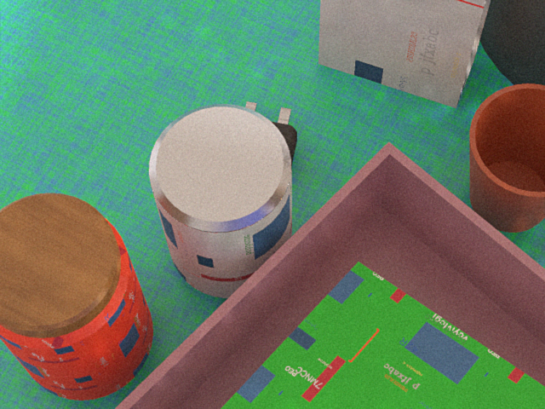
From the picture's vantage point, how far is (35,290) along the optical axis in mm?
528

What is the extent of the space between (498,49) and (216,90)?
181 millimetres

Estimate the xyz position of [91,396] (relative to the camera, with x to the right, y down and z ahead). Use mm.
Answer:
(-102, 108, 624)

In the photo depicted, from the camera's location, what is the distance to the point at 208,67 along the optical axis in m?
0.72

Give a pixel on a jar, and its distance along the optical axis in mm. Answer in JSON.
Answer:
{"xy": [70, 297], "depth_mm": 526}

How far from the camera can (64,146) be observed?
703 millimetres

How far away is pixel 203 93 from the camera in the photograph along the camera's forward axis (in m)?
0.72

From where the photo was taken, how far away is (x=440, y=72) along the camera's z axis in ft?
2.22

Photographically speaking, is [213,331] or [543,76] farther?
[543,76]

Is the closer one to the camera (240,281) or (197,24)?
(240,281)

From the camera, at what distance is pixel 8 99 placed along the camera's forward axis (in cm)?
71.7

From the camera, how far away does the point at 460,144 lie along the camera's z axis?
698mm

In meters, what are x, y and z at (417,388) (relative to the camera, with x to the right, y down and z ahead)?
(0.073, 0.092, 0.557)

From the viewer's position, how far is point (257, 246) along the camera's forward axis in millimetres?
593

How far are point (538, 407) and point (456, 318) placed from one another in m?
0.11

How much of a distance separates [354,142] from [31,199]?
23.2cm

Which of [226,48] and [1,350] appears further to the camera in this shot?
[226,48]

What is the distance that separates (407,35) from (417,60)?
2.4 cm
